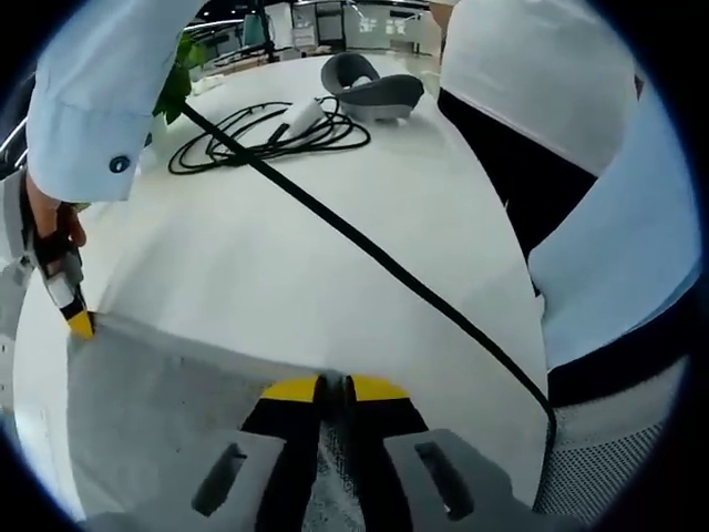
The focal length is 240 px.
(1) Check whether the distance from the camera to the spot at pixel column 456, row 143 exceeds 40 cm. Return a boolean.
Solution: false
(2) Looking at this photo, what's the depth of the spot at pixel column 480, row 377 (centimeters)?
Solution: 11.7 cm.
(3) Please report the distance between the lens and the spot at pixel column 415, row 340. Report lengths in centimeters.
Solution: 13.3 cm from the camera.
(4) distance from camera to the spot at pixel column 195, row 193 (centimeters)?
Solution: Somewhere near 22.4 cm.
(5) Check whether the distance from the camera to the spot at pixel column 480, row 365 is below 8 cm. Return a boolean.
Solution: false
